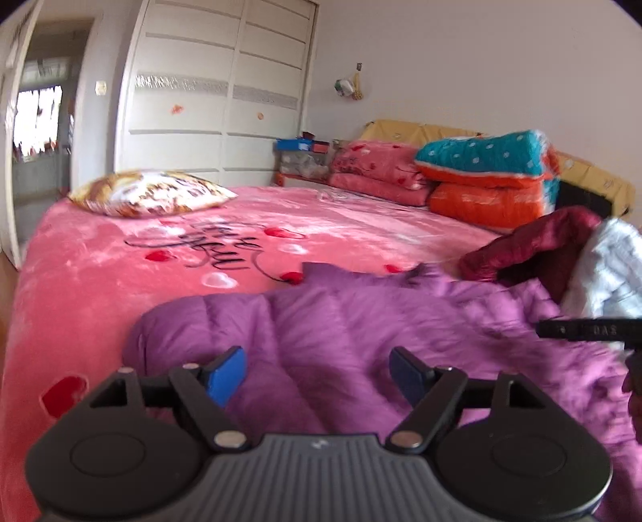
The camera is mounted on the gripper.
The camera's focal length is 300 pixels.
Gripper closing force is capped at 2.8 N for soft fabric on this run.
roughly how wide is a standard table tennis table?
About 1.525 m
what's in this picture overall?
A bedroom seen from behind a black gripper, with a crumpled purple quilted item on a pink bed, pillows and folded bedding further back, and a white wardrobe behind.
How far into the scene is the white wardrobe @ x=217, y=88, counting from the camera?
About 1.7m
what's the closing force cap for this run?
The closing force is capped at 2.8 N.
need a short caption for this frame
Gripper over a bed with a purple jacket-like item
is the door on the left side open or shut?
The door on the left is open.
